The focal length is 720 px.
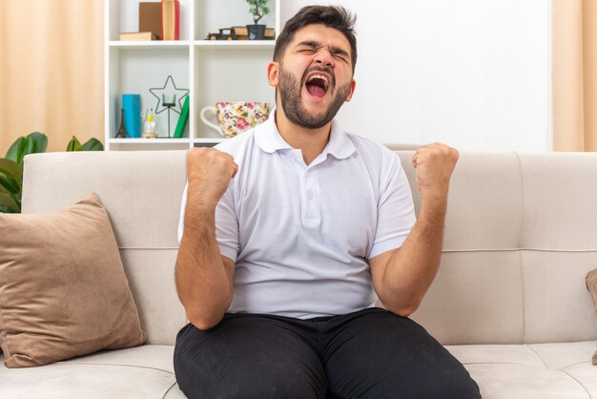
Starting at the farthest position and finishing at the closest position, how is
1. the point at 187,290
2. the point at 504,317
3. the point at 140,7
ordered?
the point at 140,7, the point at 504,317, the point at 187,290

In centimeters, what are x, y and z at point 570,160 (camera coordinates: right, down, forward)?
(73, -10, 191)

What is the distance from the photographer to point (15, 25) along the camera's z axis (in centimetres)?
353

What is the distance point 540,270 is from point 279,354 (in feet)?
2.81

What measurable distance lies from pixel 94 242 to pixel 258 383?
0.62 metres

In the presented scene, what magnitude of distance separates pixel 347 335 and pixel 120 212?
27.3 inches

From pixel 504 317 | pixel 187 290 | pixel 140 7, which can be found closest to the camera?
pixel 187 290

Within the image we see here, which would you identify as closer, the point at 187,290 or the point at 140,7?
the point at 187,290

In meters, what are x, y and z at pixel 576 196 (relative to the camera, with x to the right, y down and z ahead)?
(0.74, -0.01, 1.90)

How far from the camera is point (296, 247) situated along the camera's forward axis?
158cm

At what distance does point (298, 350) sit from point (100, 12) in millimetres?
2686

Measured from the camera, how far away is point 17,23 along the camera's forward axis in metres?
3.54

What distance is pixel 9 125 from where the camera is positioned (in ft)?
11.6

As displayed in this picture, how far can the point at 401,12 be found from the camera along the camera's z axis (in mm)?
3562

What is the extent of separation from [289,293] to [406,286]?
0.25m

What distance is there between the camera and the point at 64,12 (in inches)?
140

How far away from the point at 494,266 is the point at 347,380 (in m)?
0.66

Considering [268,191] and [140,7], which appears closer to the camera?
[268,191]

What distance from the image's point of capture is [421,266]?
154 cm

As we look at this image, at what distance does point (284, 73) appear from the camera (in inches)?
68.2

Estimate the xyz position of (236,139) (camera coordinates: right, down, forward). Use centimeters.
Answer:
(-15, -14, 168)

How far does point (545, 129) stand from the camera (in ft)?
11.7

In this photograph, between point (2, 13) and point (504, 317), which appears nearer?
point (504, 317)
